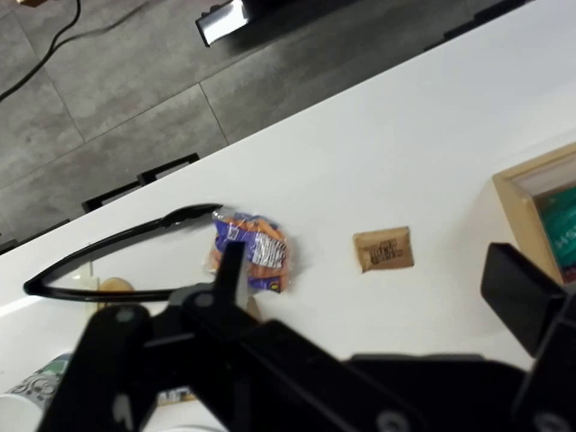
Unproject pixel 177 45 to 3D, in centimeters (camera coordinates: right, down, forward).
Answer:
(-32.6, -50.0, 129.2)

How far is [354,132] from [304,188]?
85 mm

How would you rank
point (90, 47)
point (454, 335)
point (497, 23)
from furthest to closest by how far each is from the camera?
point (90, 47) → point (454, 335) → point (497, 23)

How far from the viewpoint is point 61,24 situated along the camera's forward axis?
1342 mm

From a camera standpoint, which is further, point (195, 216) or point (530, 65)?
point (195, 216)

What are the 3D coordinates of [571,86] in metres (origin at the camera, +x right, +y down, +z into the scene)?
(0.280, -0.128, 0.440)

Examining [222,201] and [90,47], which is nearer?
[222,201]

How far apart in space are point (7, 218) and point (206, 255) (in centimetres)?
135.1

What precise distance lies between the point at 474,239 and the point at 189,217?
33.1 centimetres

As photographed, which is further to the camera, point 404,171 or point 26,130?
point 26,130

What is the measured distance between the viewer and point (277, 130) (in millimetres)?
510

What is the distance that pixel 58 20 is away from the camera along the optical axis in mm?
1341

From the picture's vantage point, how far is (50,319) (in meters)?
0.624

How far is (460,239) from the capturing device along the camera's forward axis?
491 millimetres

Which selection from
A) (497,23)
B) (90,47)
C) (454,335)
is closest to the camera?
(497,23)

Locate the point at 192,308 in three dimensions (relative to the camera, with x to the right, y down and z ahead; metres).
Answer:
(-0.024, 0.024, 0.112)

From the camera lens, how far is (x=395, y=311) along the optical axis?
52.7 centimetres

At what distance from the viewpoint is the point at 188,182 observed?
0.545 m

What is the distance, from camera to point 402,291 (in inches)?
20.40

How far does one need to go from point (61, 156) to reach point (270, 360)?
157.7cm

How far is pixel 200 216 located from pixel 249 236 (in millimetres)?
72

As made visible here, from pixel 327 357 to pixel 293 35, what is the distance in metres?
1.253

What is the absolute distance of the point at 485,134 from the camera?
465 mm
